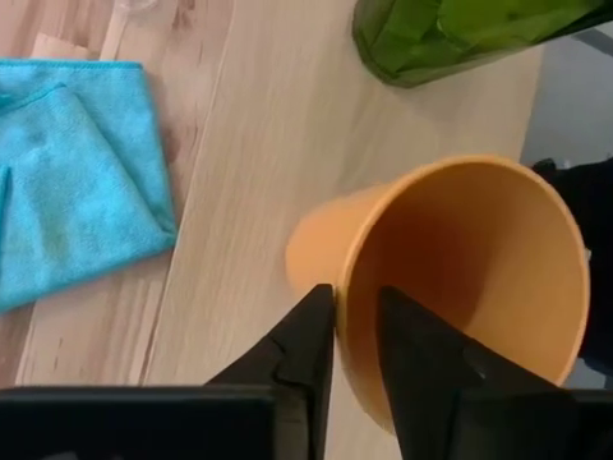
### For the log: distance between the orange cup at pixel x=462, y=281 and the green tumbler at pixel x=474, y=31? Answer in a sentence.
The distance from the orange cup at pixel x=462, y=281 to the green tumbler at pixel x=474, y=31 is 9.7 cm.

### As seen in the photo, which lies farther from the camera: the spot at pixel x=44, y=119 or the orange cup at pixel x=462, y=281? Answer in a sentence.
Of the spot at pixel x=44, y=119 and the orange cup at pixel x=462, y=281, the one farther from the camera is the spot at pixel x=44, y=119.

### what is distance of the green tumbler at pixel x=474, y=31 to the camera
Answer in a sentence.
Seen from the camera, the green tumbler at pixel x=474, y=31 lies at a depth of 15.5 cm.

### How far is the spot at pixel x=427, y=78 from where the picture was taken? Answer in a sentence.
The distance from the camera to the spot at pixel x=427, y=78 is 21.5 cm.

### What's the distance from my viewpoint to the spot at pixel x=198, y=217? Answer in a sentence.
The spot at pixel x=198, y=217 sits 21.2 cm from the camera.

